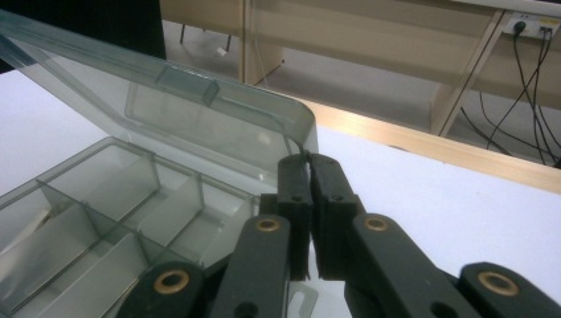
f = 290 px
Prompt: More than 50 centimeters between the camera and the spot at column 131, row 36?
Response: Yep.

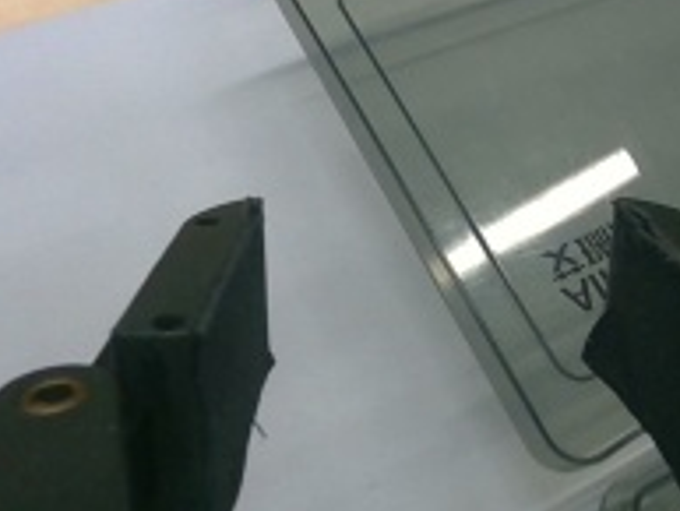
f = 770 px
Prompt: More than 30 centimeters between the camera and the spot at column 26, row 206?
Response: Nope.

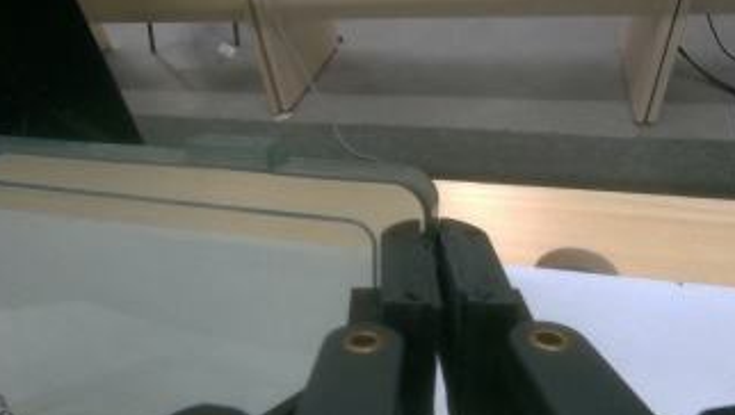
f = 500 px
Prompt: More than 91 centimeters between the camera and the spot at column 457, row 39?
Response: Yep.

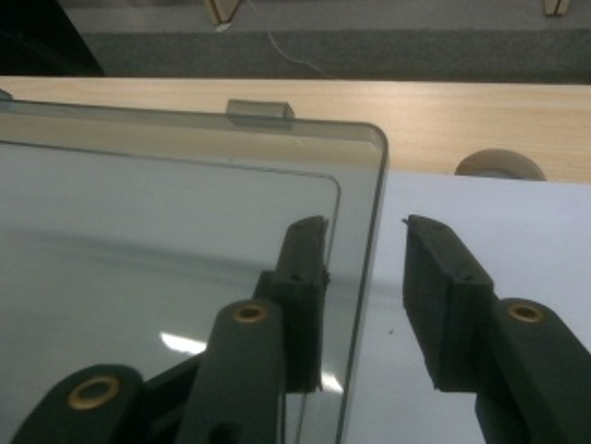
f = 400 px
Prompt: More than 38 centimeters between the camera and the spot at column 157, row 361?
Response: Nope.

